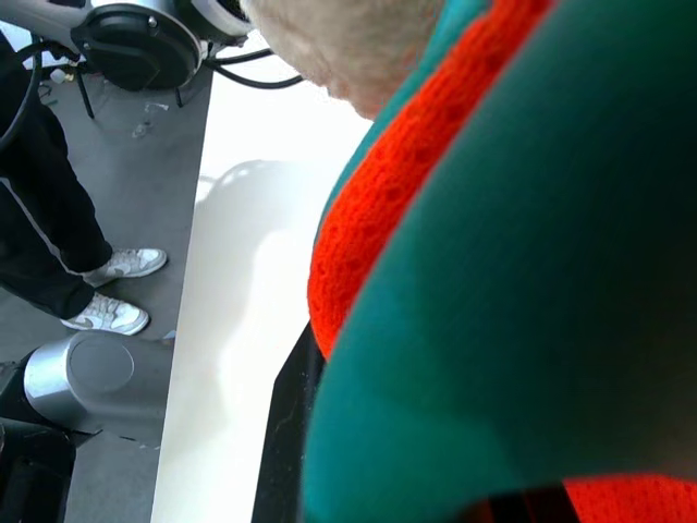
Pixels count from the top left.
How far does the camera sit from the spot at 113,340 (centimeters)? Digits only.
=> 35.6
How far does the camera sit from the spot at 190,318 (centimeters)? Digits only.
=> 30.3
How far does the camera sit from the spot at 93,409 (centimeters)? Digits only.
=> 32.6
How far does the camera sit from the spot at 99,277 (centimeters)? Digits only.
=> 116.2
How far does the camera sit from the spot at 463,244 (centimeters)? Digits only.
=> 5.5
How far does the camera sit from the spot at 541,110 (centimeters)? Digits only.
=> 5.0
